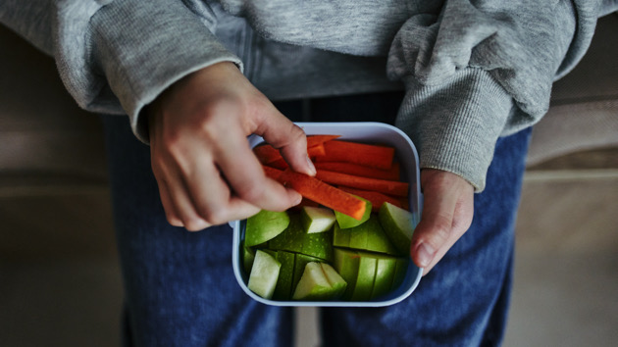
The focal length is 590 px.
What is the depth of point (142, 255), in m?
0.489
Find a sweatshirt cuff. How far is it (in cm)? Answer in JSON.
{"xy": [456, 123], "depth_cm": 43.4}
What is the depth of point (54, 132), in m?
0.573
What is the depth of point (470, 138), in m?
0.432
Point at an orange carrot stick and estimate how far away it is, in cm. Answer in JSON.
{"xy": [364, 182], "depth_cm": 46.2}
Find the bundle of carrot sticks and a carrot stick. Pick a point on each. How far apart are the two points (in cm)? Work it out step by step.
Bundle of carrot sticks: pixel (341, 174), depth ≈ 46.3 cm
Carrot stick: pixel (324, 193), depth ≈ 42.1 cm
Offset in the image plane ≈ 2.0 cm
Depth offset = 46.3 - 42.1 = 4.2 cm
Total distance = √(offset in the image plane² + depth offset²) = √(2.0² + 4.2²) = 4.7 cm
